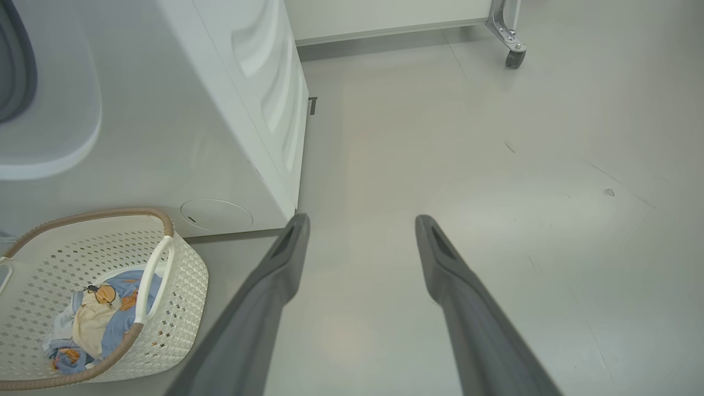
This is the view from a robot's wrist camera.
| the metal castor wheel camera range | 71.3 centimetres. |
